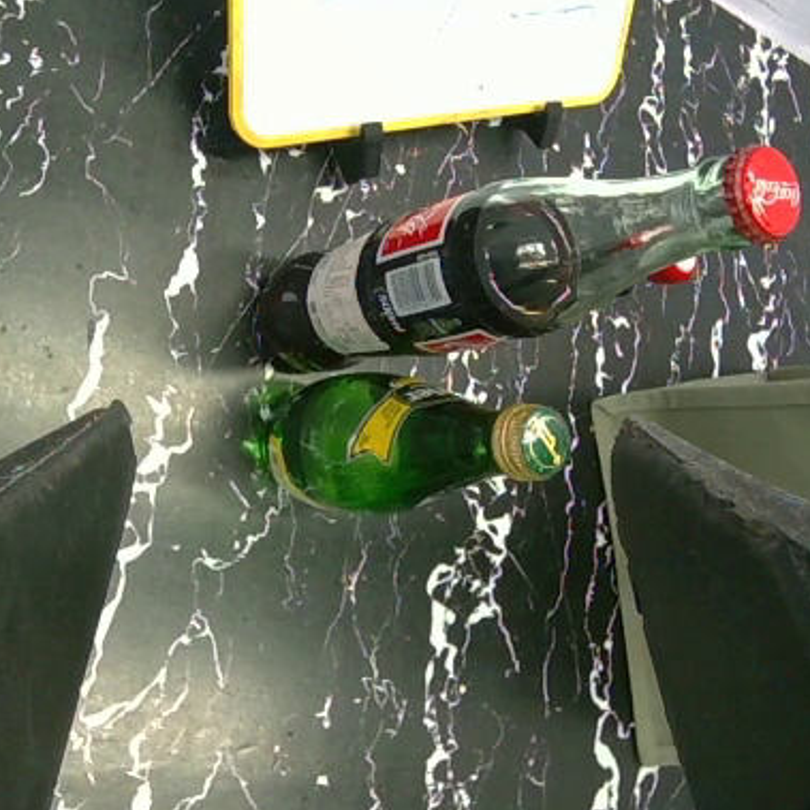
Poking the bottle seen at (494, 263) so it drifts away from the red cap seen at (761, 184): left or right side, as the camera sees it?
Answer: Right
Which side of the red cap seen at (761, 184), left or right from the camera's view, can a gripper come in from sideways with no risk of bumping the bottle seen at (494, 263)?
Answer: Right
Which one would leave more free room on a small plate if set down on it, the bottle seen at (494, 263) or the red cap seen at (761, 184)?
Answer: The red cap
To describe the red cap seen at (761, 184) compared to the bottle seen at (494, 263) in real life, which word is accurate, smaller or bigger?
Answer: Smaller
